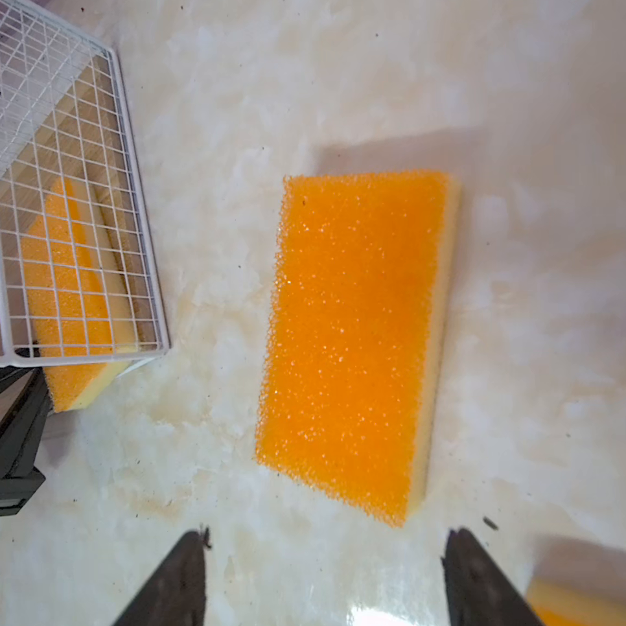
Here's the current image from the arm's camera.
State the distance between the gripper fingertips and the orange sponge at (73, 279). [cm] No need to be exact. Don't use digits.
twenty-two centimetres
